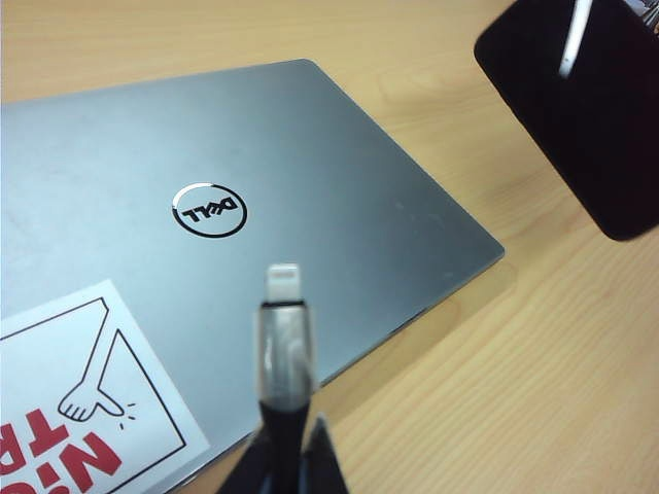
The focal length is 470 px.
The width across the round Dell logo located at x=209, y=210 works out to 40 mm.
